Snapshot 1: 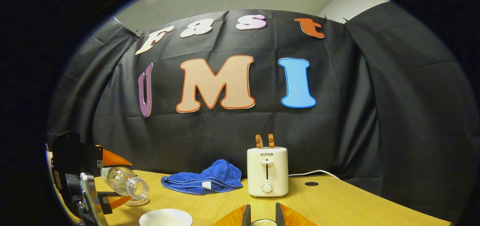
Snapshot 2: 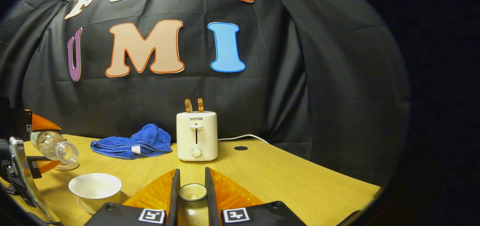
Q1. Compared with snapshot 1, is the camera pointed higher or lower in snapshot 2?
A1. lower

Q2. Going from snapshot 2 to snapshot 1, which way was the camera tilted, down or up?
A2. up

